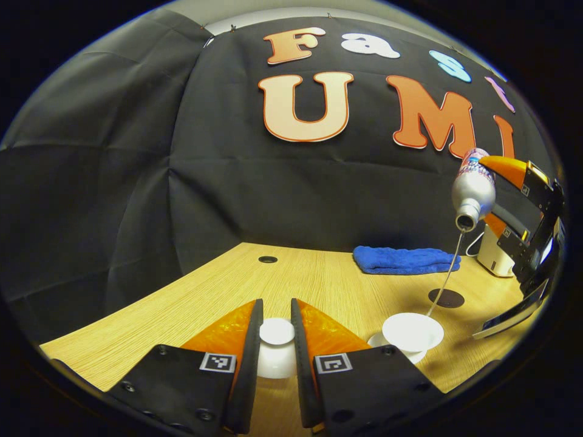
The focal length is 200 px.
Prompt: Roughly how far is the surface at (199, 191) from the smooth white lid at (276, 332) in the actual scene? I need it in centimeters. Roughly is fine. Write None for anything that's not in the picture.
Response: 64 centimeters

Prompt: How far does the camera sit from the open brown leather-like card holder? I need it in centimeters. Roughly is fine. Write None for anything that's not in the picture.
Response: None

Prompt: between the surface at (383, 282) and the surface at (232, 337) which is further from camera
Response: the surface at (383, 282)

